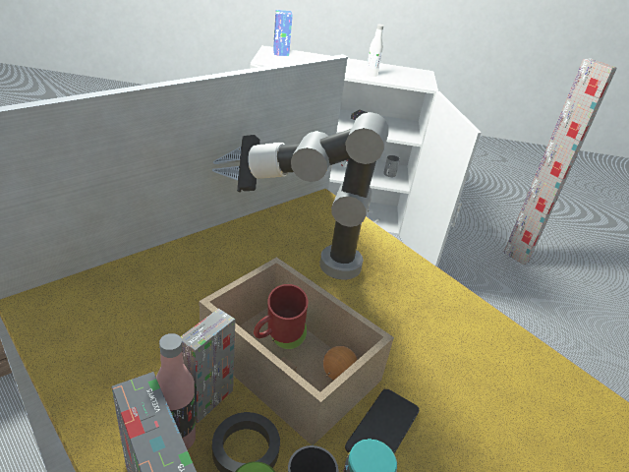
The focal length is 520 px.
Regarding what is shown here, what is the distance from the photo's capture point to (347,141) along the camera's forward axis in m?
1.04

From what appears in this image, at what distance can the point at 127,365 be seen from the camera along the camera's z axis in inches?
38.41

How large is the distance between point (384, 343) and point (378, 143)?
1.269 feet

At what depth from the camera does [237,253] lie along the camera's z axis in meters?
1.28

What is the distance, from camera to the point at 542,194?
8.668ft

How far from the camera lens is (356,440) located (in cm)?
89.5

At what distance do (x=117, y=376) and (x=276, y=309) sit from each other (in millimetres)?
312

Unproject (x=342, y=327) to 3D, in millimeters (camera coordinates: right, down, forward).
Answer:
(54, 177, 1013)

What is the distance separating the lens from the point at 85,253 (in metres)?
1.15

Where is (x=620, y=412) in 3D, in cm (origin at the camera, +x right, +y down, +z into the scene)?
(59.3, 34.2, 101.7)

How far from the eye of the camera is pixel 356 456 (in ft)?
2.49

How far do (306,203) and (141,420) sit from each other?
2.991 ft

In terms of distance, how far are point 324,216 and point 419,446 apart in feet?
2.30

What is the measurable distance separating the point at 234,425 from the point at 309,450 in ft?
0.53

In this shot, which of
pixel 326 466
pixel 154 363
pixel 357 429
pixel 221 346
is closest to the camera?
pixel 326 466

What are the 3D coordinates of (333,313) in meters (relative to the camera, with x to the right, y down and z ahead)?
(0.037, 0.149, 1.014)

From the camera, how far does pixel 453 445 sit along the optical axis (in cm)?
91.6

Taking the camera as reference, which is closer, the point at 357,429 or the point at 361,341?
the point at 357,429

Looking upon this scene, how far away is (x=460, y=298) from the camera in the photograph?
48.67 inches

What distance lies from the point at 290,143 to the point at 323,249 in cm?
30.7

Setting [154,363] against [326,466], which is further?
[154,363]

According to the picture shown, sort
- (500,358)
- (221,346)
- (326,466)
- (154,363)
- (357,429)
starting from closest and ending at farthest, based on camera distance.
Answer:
(326,466) < (221,346) < (357,429) < (154,363) < (500,358)

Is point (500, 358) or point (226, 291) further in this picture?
point (500, 358)
